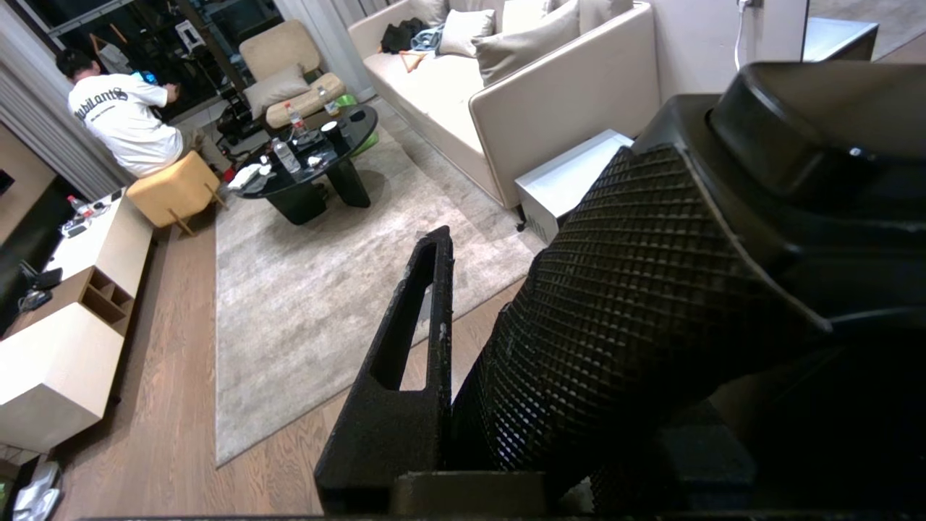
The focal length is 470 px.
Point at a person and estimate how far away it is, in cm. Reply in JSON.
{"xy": [124, 116], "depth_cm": 294.3}
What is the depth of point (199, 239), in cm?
351.1
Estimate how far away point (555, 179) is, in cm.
188.9
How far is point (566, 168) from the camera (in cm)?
191.8
